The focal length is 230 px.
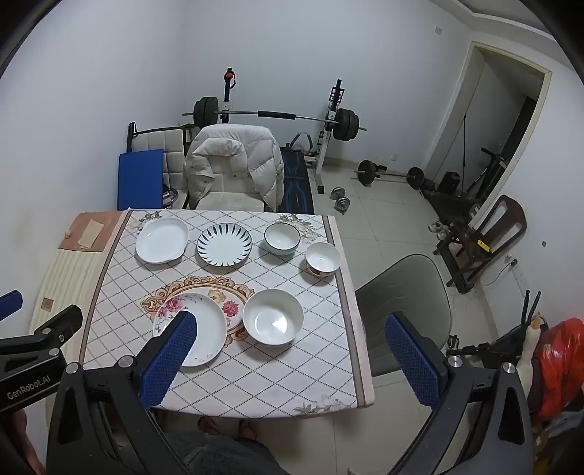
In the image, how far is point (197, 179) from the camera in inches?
48.04

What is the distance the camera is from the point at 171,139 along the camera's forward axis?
3.606 feet

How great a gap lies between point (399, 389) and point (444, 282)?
1133mm

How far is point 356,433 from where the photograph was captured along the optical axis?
92.3 cm

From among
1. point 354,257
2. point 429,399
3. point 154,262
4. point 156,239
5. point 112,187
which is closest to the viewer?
point 429,399

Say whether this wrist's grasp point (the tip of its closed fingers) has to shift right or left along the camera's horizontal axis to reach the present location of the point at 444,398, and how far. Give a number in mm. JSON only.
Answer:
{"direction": "right", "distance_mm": 50}

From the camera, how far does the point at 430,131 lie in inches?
85.43

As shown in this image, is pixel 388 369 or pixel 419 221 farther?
pixel 419 221

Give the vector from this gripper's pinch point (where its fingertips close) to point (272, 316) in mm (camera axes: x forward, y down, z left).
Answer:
(470, 151, 50)

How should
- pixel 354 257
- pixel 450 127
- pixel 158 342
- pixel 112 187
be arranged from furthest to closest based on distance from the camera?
1. pixel 450 127
2. pixel 354 257
3. pixel 112 187
4. pixel 158 342

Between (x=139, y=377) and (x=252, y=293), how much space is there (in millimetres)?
582

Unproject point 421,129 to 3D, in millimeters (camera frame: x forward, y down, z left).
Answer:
(2178, -1481, -1632)

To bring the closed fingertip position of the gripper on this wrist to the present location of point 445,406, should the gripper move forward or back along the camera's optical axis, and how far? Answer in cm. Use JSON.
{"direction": "back", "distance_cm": 8.4}

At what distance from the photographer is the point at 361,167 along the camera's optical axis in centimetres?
238.5

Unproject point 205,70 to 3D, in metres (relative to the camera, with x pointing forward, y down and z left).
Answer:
(1.587, -1.756, 0.838)

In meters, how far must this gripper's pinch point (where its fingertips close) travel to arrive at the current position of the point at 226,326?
0.476

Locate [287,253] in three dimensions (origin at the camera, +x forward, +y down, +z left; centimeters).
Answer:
(69.5, 1.5, 1.0)

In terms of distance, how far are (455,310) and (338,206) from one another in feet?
4.785

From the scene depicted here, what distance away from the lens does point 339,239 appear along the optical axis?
817 millimetres

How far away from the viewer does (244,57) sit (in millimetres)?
1553

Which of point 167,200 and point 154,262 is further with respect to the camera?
point 167,200

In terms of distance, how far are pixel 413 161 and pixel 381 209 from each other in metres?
1.106

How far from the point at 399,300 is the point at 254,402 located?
1.912ft

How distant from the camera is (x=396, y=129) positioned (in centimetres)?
222.0

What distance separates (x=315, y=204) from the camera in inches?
80.39

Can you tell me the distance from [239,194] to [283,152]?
3.730 feet

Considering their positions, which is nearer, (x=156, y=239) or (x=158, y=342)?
(x=158, y=342)
